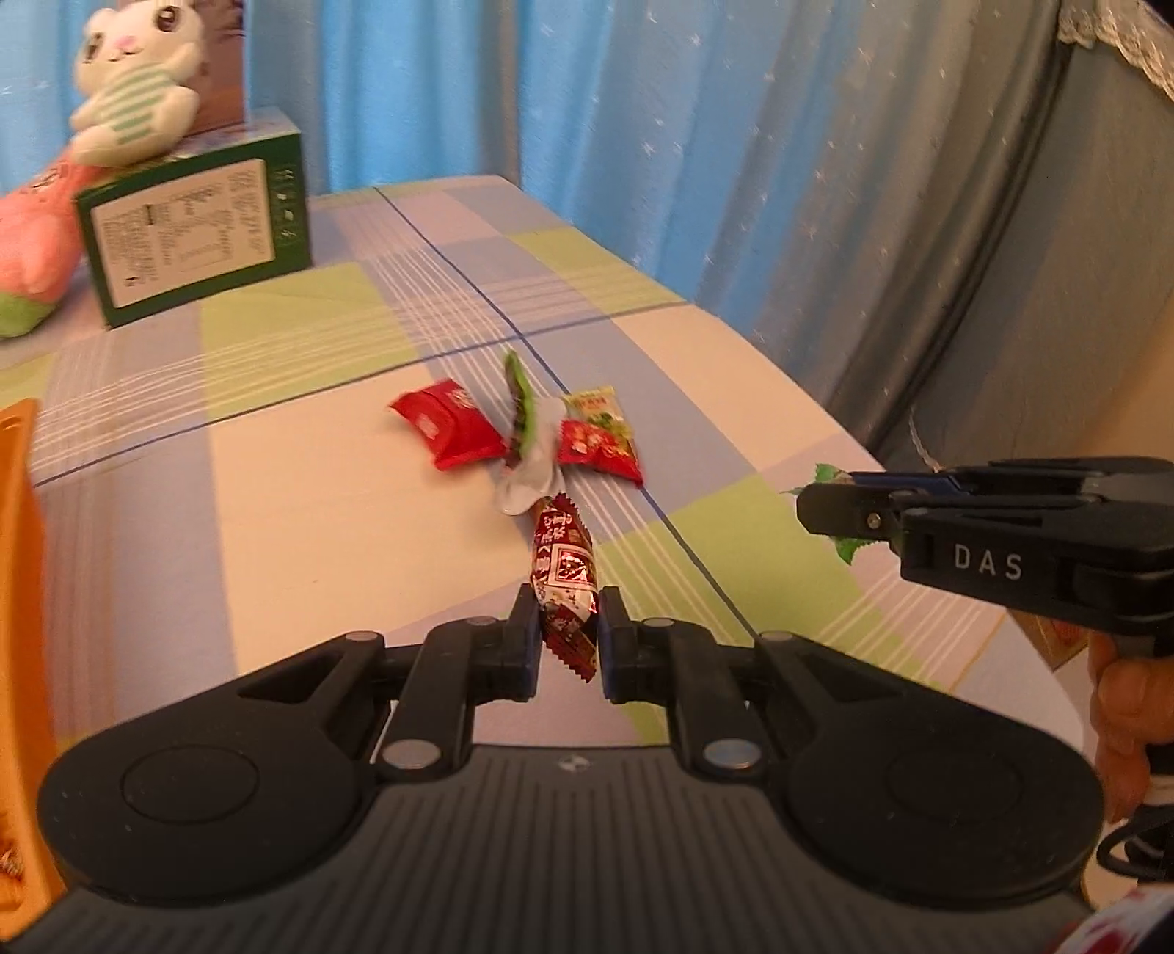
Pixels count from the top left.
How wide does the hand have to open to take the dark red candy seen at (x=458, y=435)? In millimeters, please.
About 34 millimeters, judging by the image.
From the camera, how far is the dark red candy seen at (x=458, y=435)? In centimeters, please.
28.1 centimeters or so.
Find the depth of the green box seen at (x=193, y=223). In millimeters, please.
Maybe 332 millimeters.
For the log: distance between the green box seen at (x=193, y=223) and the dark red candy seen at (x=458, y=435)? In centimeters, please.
Around 30.9 centimeters, point to point.
